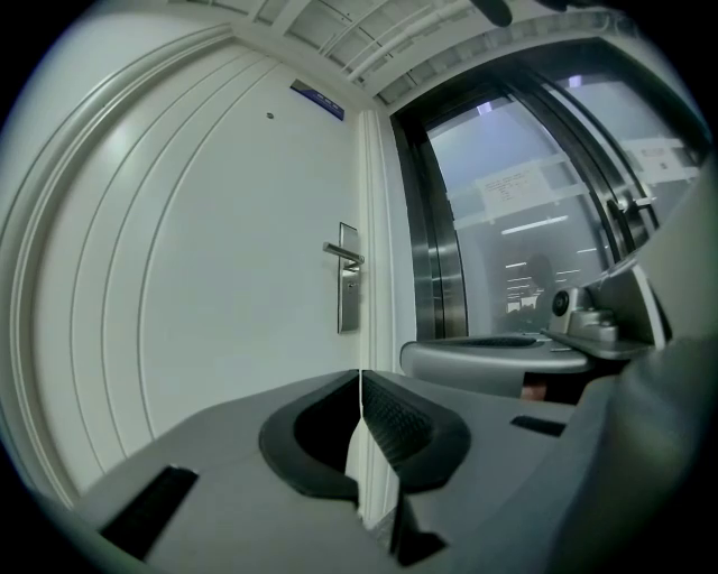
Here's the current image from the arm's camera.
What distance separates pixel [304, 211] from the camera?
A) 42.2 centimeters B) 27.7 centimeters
A
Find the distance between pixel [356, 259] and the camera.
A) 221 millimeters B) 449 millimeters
B
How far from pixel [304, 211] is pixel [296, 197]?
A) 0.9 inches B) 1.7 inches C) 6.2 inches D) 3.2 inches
B
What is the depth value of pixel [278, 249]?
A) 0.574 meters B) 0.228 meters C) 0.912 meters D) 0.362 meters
D
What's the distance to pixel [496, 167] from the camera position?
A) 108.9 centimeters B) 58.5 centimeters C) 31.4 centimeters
B
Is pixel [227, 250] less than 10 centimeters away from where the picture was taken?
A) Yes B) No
B
